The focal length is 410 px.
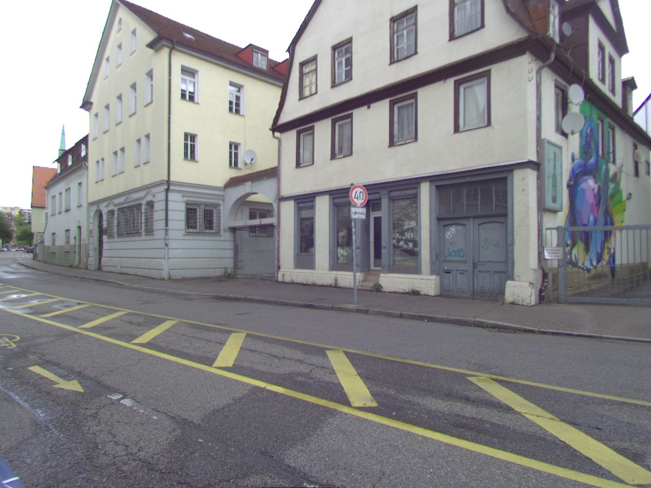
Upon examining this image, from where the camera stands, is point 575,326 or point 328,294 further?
point 328,294

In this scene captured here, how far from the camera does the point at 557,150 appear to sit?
1187cm

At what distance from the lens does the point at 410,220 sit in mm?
13449

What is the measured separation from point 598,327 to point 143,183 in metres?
19.1

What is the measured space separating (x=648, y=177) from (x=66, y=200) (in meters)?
38.5

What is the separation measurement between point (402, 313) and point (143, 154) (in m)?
16.2

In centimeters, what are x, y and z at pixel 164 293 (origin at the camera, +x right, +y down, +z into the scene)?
(-596, 177, 1467)

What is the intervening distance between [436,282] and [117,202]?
18768 millimetres

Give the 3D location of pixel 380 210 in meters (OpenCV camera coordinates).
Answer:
(1.96, -1.16, 14.77)

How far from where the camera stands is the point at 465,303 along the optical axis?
36.3 ft

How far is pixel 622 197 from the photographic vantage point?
687 inches

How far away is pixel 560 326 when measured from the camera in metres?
8.45

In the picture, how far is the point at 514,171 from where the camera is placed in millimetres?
11105

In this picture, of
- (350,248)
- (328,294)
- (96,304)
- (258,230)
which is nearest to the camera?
(96,304)

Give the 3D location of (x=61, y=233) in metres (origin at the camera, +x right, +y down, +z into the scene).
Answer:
(-22.06, -0.85, 32.53)

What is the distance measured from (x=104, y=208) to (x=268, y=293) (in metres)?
16.4

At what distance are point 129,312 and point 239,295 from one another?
14.3 ft

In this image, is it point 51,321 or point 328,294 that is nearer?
point 51,321

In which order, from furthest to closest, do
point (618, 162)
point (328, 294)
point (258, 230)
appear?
point (258, 230)
point (618, 162)
point (328, 294)

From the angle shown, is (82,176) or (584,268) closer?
(584,268)

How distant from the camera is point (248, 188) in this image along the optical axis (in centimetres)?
1916

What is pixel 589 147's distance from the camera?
14.6m

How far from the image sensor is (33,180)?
5397cm
